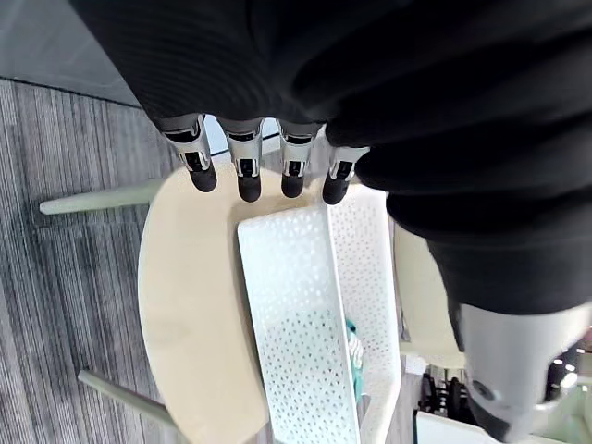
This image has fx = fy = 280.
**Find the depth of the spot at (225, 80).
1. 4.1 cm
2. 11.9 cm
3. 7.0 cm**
3

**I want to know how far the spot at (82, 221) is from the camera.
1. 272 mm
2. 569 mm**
2

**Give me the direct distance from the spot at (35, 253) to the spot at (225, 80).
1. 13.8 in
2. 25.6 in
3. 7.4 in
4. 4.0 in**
2

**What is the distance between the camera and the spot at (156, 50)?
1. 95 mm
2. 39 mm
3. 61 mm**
3

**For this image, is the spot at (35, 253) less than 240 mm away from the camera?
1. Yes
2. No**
2

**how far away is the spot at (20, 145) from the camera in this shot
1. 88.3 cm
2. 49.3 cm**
2

